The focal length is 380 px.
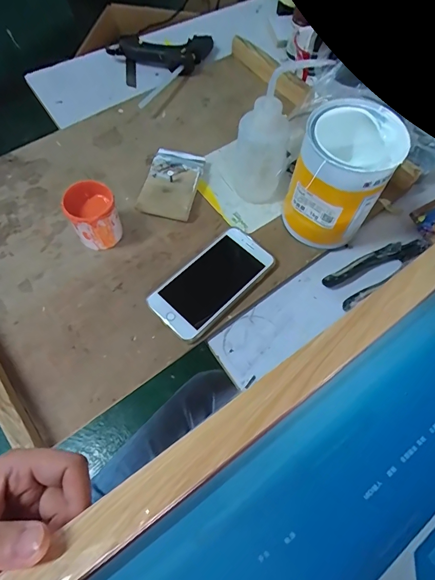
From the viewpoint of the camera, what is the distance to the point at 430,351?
316mm

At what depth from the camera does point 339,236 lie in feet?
1.561

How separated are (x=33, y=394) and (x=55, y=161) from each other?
0.341 meters

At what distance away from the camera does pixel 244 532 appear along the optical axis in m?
0.251

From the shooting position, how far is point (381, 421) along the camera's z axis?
11.42 inches

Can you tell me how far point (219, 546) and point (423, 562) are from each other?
0.134 m

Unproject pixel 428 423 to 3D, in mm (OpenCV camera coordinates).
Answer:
(163, 102, 289)

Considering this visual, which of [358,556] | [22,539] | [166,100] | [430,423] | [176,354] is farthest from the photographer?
[166,100]

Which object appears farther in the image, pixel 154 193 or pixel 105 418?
pixel 154 193

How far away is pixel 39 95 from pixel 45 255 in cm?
30.2

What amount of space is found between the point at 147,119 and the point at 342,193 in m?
0.344

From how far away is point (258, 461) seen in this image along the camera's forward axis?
27.2 cm

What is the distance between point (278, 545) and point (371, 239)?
1.282ft

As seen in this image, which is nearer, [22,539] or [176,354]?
[22,539]

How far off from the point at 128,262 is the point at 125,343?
10.7cm

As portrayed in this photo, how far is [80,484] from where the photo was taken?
0.264m

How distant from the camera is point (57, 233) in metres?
0.496

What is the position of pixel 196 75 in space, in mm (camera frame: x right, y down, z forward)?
(-36, -364, 637)

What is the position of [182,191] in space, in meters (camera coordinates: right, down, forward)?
(-0.047, -0.135, 0.514)

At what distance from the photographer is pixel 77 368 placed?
15.99 inches

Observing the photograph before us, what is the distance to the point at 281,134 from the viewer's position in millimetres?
437

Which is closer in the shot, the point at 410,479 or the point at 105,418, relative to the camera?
the point at 410,479

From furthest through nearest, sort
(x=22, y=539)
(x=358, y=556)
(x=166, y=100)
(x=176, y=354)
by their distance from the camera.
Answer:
1. (x=166, y=100)
2. (x=176, y=354)
3. (x=358, y=556)
4. (x=22, y=539)
